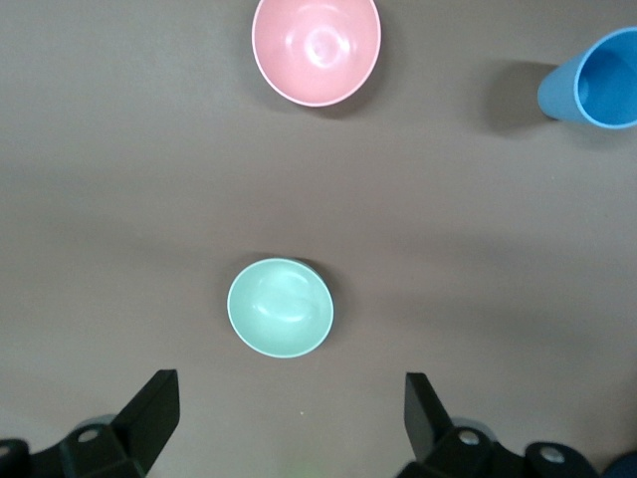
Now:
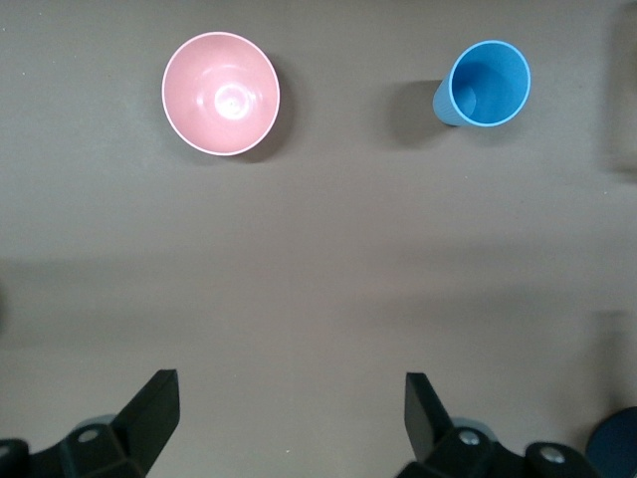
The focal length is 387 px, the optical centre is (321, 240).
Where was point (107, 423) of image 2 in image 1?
on the gripper
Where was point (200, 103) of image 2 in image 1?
[288, 42]
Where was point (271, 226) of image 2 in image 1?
[334, 189]
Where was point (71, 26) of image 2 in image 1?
out of view
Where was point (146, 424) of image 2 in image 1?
on the gripper
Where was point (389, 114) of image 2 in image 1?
[488, 93]
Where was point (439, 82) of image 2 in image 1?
[554, 67]
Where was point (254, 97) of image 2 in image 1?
[347, 47]
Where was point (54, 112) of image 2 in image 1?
[132, 24]
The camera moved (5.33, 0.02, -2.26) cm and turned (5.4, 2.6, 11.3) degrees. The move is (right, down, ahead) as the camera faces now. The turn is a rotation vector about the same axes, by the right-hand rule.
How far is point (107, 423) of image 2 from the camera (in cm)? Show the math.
In image 1: it moves with the camera, so can't triangulate
Depth ≈ 11.2 cm
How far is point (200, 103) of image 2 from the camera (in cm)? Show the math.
In image 1: (288, 42)
Lens distortion: small
With the camera's turn undone = (288, 42) rotated by (-5.4, -2.6, -11.3) degrees = (239, 96)
Shift in x = 239 - 200 = 39 px
Pixels from centre = 239 - 321 = -82 px
Depth = (focal length · move right - pixels from centre · move ahead) / shift = (387 · 5.33 - (-82) · (-2.26)) / 39 = (2062.71 - 185.32) / 39 = 1877.39 / 39 = 48.1 cm
